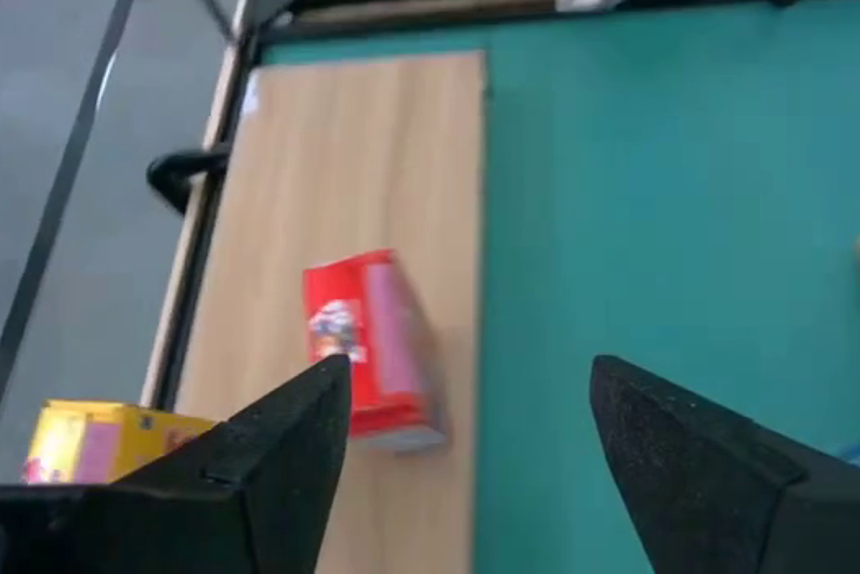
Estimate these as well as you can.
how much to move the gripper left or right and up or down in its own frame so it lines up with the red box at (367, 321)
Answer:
3.3 cm to the left, then 3.0 cm down
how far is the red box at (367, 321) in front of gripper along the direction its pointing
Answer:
about 9.6 cm
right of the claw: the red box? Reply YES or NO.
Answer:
NO
